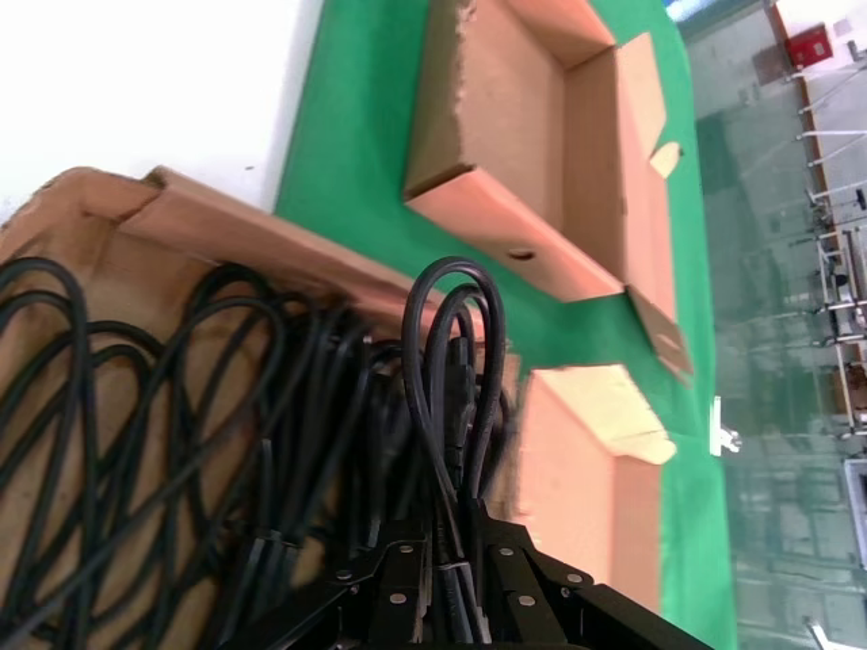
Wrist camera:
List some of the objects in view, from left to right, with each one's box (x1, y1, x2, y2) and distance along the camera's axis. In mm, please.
- brown cardboard box: [0, 168, 671, 649]; 371 mm
- brown cardboard box: [405, 0, 692, 374]; 442 mm
- red box: [786, 24, 833, 68]; 5283 mm

